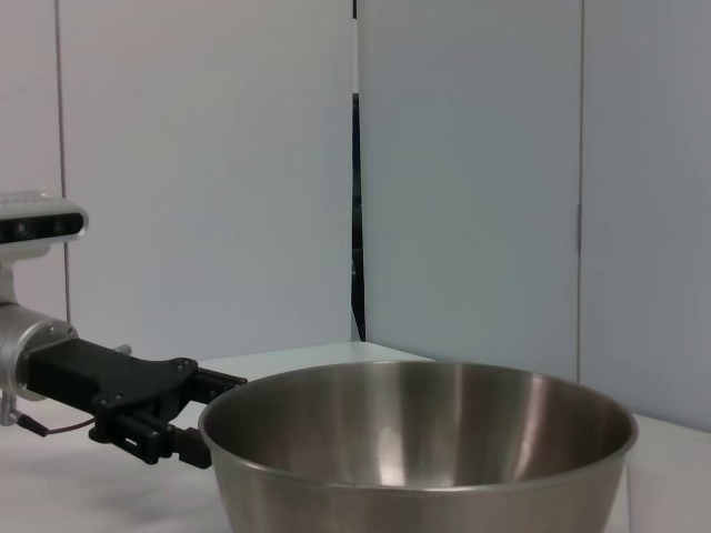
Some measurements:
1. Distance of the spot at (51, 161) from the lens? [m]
Approx. 0.798 m.
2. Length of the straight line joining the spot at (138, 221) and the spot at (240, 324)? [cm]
Approx. 20.4 cm.
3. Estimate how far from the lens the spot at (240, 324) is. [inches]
Approx. 37.7 in.
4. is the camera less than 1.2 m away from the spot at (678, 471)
Yes.
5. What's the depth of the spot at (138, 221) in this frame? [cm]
Approx. 86.2 cm.
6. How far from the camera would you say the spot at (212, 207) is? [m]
Approx. 0.917 m.
